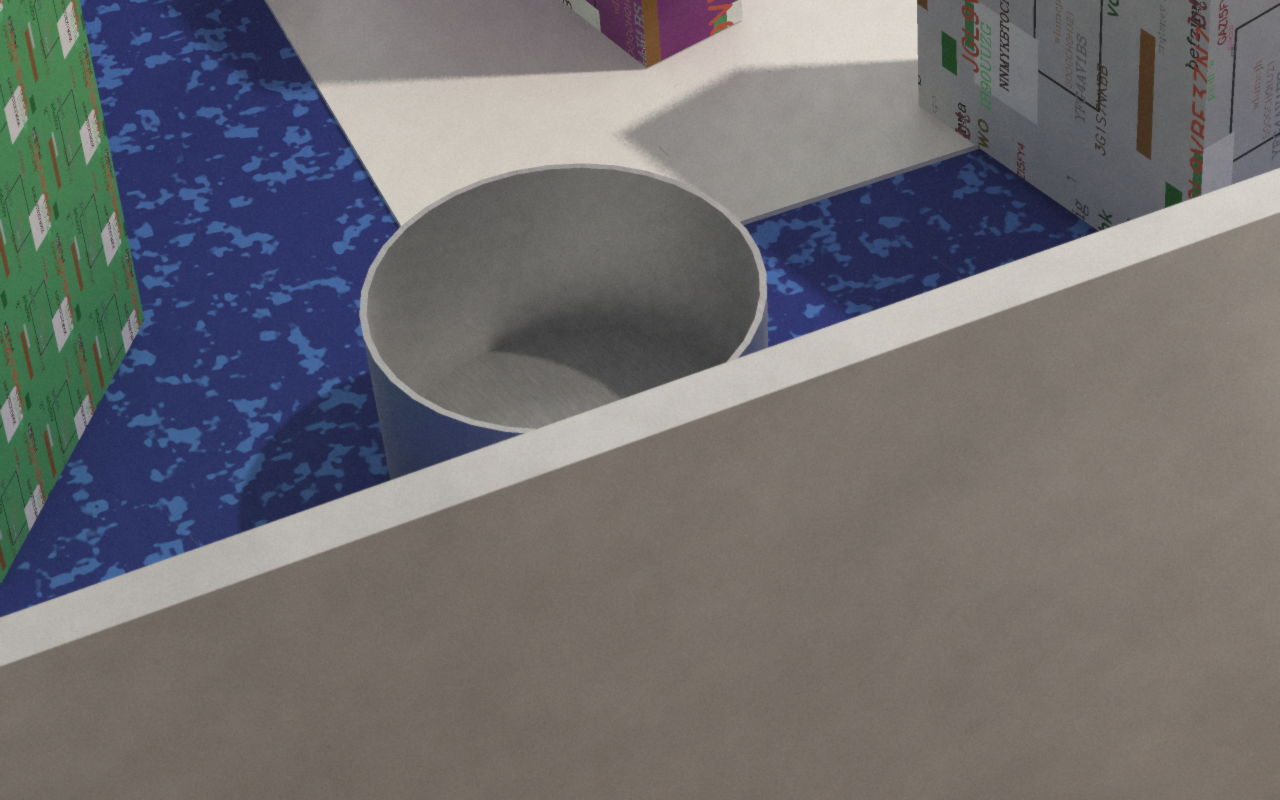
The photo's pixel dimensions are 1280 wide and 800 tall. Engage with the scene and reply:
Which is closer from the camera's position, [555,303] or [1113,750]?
[1113,750]

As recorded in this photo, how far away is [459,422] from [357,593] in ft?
1.071

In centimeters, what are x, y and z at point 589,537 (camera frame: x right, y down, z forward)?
(-1.6, 4.5, 123.4)

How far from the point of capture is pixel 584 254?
65.73 inches

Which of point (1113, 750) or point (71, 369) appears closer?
point (1113, 750)

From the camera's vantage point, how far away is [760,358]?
1240 mm

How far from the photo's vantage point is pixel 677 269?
1657 mm

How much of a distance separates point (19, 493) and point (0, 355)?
7.0 cm

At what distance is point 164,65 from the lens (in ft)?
6.121

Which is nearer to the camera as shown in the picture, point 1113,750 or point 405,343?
point 1113,750

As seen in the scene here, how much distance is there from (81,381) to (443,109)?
255mm

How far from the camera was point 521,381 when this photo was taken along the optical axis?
5.496ft

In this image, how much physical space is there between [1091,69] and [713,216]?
0.615ft

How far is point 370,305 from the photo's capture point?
159.1cm

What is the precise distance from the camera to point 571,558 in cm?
123.6

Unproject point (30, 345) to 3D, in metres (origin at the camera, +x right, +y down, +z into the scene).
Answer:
(-0.257, -0.023, 1.603)

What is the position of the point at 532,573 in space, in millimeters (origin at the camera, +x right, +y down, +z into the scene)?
(-35, 56, 1233)

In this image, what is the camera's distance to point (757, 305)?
62.94 inches

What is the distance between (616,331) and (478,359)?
0.063 meters

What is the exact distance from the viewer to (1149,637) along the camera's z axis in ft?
4.567

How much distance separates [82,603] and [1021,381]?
0.324m

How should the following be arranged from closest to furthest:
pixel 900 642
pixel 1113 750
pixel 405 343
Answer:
1. pixel 900 642
2. pixel 1113 750
3. pixel 405 343

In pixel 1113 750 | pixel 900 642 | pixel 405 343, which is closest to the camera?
pixel 900 642
